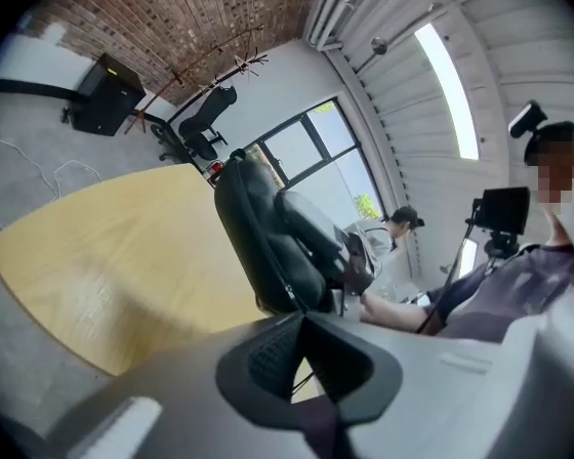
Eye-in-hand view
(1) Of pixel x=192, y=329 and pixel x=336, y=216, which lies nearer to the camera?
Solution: Pixel x=192, y=329 is in front.
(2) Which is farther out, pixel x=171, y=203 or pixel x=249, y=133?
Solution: I think pixel x=249, y=133.
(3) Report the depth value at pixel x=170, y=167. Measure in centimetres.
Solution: The depth is 35.7 centimeters.
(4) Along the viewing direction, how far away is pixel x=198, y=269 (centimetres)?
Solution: About 26.1 centimeters from the camera.
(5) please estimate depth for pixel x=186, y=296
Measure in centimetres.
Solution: Depth: 20.3 centimeters.
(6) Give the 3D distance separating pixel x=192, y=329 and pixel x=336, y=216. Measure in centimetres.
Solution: About 288.4 centimeters apart.
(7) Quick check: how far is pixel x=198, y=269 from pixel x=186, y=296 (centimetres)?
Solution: About 6.4 centimeters apart.
